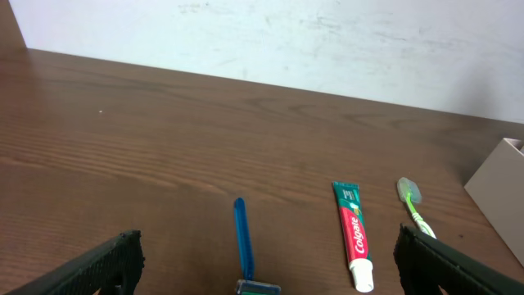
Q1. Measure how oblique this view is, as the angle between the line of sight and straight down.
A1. roughly 54°

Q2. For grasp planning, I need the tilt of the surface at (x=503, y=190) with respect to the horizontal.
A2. roughly 86°

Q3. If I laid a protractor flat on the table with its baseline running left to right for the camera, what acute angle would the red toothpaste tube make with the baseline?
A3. roughly 86°

